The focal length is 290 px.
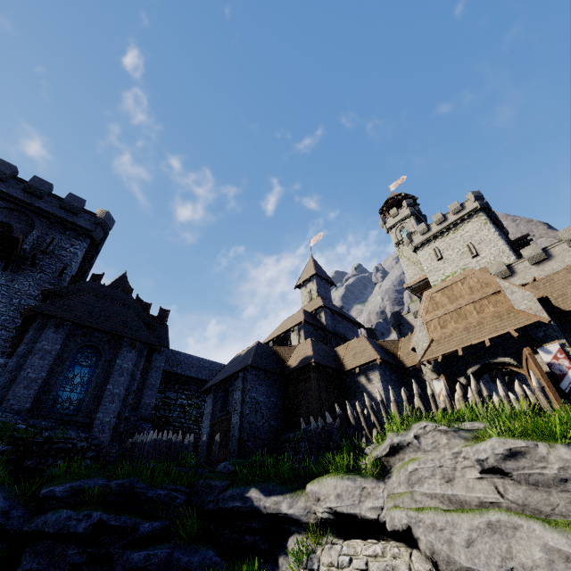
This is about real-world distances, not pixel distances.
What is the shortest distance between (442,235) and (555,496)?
4180cm

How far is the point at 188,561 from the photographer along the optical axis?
919 centimetres

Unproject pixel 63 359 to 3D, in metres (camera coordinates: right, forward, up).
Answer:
(-11.92, 15.34, -3.96)

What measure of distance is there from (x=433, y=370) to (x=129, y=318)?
763 inches

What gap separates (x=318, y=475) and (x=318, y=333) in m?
17.0

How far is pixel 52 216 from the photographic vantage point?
24.0 metres

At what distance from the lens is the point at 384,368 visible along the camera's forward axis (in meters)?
19.3

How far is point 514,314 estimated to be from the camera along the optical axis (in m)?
14.0

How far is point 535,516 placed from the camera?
594 centimetres

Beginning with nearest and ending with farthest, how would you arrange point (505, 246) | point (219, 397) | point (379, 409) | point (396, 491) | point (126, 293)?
1. point (396, 491)
2. point (379, 409)
3. point (219, 397)
4. point (126, 293)
5. point (505, 246)

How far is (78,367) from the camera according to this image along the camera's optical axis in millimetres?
15906

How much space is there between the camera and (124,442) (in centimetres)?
1549

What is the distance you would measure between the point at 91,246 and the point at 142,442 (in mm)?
19380

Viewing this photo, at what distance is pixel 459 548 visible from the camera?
5.85 metres

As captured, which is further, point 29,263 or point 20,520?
point 29,263

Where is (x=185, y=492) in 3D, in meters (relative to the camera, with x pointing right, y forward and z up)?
(-3.92, 11.16, -8.07)

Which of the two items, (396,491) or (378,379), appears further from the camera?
(378,379)

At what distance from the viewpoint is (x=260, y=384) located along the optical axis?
19.4 metres

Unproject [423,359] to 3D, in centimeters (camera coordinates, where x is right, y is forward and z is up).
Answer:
(769, 1594, -416)

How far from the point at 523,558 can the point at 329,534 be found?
206 inches

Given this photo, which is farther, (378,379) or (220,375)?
(220,375)

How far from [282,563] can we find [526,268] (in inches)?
1235

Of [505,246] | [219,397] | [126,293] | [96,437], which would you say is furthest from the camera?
[505,246]
